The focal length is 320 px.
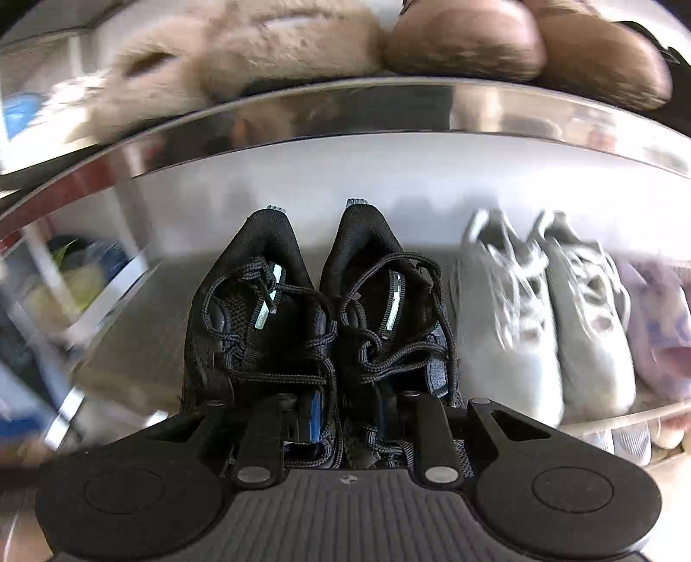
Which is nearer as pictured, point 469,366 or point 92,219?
point 469,366

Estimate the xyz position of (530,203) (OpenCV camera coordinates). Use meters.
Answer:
(0.260, -0.144, 0.396)

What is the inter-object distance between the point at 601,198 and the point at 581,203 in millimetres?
38

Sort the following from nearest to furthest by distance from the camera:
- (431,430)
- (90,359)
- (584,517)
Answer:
(584,517) → (431,430) → (90,359)

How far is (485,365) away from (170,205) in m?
0.564

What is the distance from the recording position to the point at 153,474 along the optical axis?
0.047 meters

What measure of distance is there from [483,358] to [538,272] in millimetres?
89

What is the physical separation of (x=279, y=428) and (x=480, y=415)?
0.052 m

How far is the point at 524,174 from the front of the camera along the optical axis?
0.372 m

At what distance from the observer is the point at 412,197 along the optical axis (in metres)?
0.439

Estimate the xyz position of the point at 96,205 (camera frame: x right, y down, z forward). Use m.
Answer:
(-0.531, -0.203, 0.483)

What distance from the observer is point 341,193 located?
0.457 meters

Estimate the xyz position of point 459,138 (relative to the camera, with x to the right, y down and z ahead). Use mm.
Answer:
(143, -218, 367)

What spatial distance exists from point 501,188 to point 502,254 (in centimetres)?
19.3

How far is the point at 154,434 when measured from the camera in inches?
2.48

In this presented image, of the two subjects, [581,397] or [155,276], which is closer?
[581,397]

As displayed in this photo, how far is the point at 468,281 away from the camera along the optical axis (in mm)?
285

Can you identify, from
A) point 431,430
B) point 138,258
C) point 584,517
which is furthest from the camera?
point 138,258

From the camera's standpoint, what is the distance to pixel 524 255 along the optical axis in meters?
0.254

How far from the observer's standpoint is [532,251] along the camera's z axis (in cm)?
25.6

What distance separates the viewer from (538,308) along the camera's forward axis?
229mm

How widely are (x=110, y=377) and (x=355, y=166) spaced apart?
1.483 ft

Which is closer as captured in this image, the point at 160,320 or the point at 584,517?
the point at 584,517
